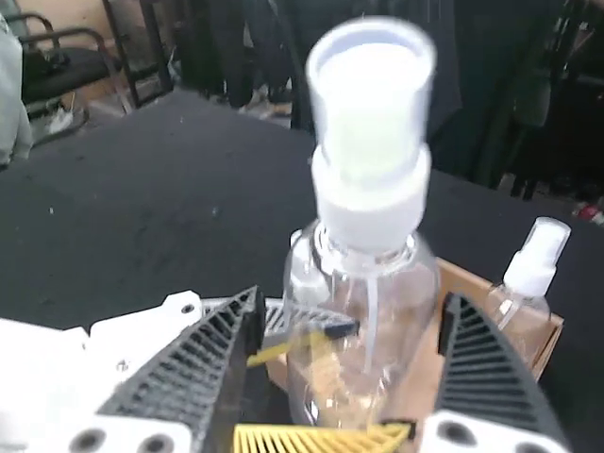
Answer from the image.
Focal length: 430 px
[INFO] farther from lens, pixel (15, 180) or pixel (85, 437): pixel (15, 180)
[INFO] distance camera to pixel (178, 382): 0.09 metres
[INFO] pixel (143, 222) behind pixel (598, 290) (depth): 0.11 metres
